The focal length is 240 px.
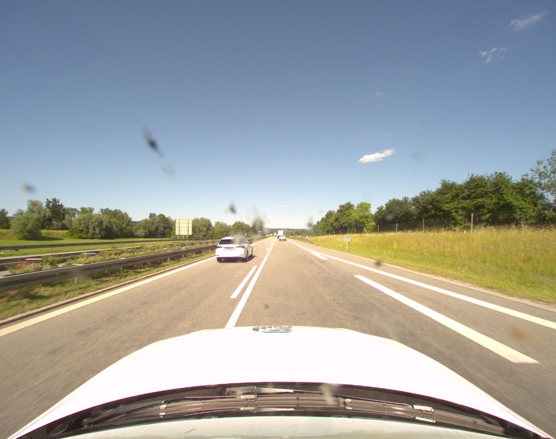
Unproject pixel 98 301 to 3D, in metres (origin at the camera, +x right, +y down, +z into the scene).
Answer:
(-4.31, 1.95, 5.58)

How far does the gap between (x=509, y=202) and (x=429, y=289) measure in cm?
4232

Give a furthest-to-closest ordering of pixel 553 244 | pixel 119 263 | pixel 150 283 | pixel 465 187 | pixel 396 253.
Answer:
pixel 465 187, pixel 396 253, pixel 553 244, pixel 119 263, pixel 150 283

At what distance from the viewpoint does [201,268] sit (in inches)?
432

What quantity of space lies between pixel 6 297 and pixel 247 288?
537 cm

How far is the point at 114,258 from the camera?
337 inches

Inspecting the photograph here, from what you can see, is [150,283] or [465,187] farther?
[465,187]

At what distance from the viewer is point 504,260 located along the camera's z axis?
35.9 ft

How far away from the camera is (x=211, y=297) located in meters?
5.91

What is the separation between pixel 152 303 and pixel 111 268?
3.50 m

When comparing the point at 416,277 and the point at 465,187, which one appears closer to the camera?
the point at 416,277

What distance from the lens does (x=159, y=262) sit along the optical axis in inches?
472

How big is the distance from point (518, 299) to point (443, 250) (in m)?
10.2

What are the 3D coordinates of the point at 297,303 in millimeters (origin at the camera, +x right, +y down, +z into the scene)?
(420, 1852, 5385)

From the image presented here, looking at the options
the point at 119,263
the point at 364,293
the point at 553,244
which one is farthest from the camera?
the point at 553,244

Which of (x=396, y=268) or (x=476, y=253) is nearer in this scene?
(x=396, y=268)

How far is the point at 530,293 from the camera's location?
241 inches

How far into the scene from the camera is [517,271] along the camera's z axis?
9503 mm

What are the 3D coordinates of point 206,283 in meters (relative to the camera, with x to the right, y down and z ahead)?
(-2.30, 2.04, 7.67)

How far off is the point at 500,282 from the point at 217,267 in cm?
1047

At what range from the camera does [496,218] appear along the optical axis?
41.3m

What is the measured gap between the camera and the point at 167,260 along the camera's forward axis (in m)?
12.8

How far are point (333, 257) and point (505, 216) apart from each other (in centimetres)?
3778
